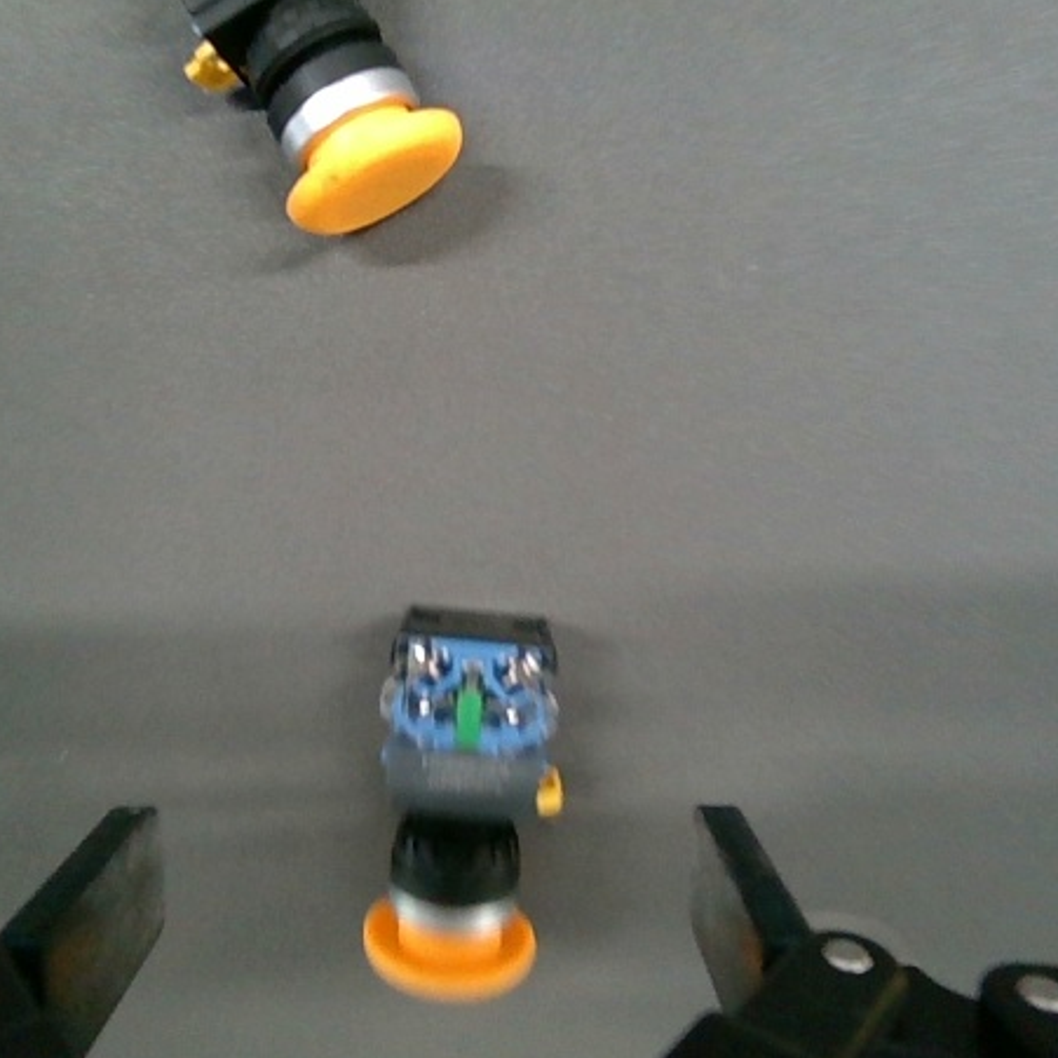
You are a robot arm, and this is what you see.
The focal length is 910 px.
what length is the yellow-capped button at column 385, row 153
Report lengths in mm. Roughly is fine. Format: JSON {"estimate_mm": 37}
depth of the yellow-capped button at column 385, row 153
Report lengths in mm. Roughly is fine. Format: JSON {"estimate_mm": 172}
